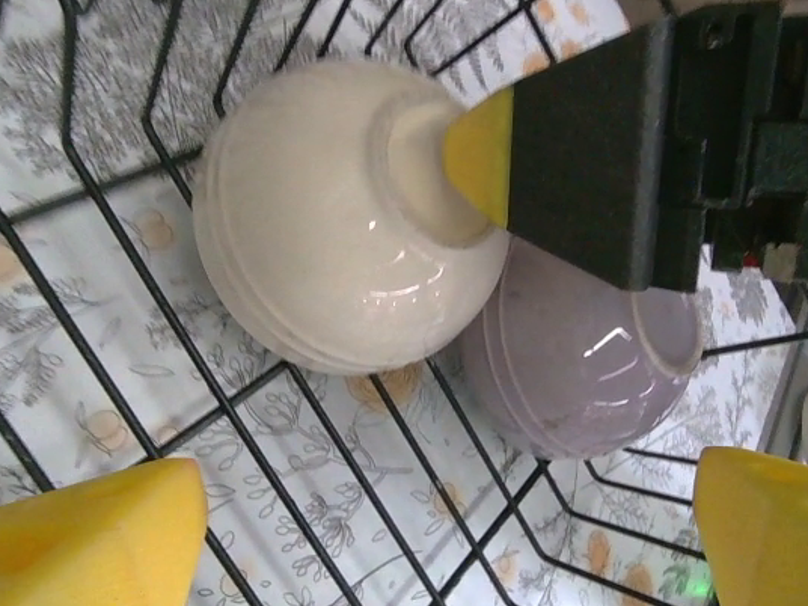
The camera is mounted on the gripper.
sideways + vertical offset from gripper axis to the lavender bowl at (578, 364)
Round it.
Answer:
right by 5 centimeters / down by 6 centimeters
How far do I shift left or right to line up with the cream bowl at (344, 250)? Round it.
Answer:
left by 3 centimeters
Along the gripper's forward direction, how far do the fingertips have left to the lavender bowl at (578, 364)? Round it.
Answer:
11 centimeters
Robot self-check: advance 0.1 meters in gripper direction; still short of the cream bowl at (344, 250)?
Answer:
nope
